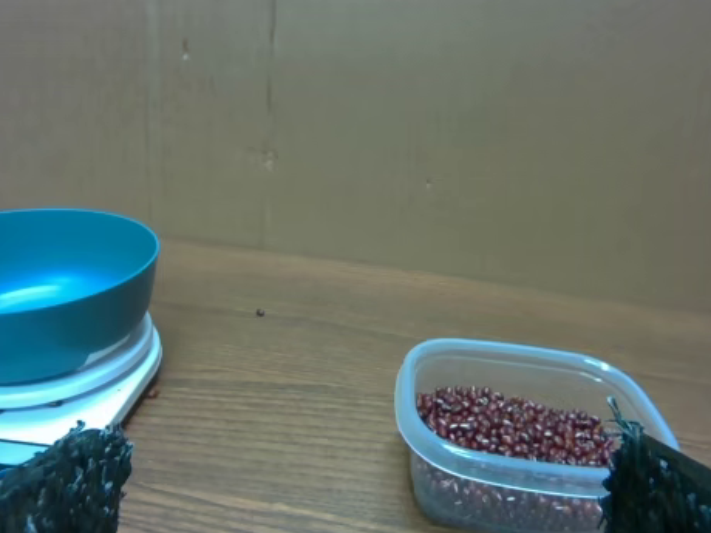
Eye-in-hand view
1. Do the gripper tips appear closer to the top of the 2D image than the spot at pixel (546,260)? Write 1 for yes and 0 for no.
0.
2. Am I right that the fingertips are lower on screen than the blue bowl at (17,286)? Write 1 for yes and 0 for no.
1.
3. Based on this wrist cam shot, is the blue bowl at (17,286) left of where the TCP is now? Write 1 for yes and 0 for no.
1
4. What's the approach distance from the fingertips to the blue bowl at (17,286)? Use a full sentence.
Depth-wise, along the approach, the blue bowl at (17,286) lies in front of the fingers by 11.0 inches.
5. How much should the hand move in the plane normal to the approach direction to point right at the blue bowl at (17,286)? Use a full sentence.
To center the blue bowl at (17,286) on the tool axis, the gripper moves 11.1 inches to the left and 4.0 inches down.
